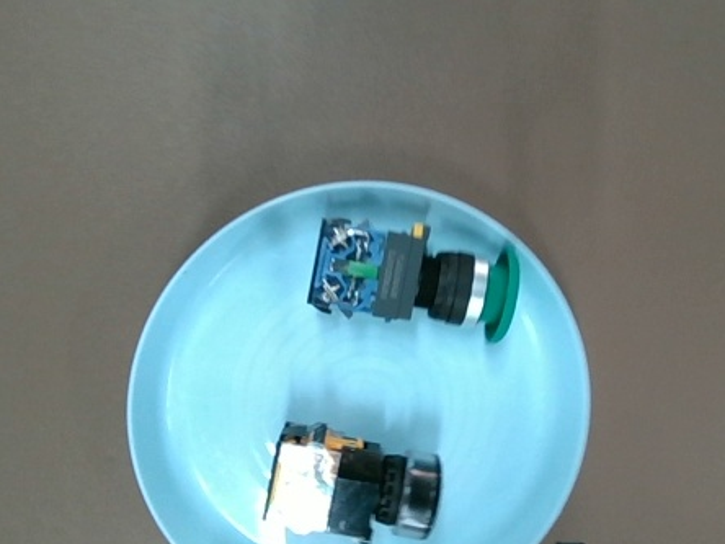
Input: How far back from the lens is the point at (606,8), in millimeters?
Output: 266 mm
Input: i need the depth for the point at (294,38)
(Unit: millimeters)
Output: 260 mm
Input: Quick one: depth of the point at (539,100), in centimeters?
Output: 26.6 cm
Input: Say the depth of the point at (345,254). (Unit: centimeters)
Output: 23.8 cm
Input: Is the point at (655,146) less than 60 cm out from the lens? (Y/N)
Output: Y
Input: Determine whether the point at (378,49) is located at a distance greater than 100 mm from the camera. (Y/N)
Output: Y
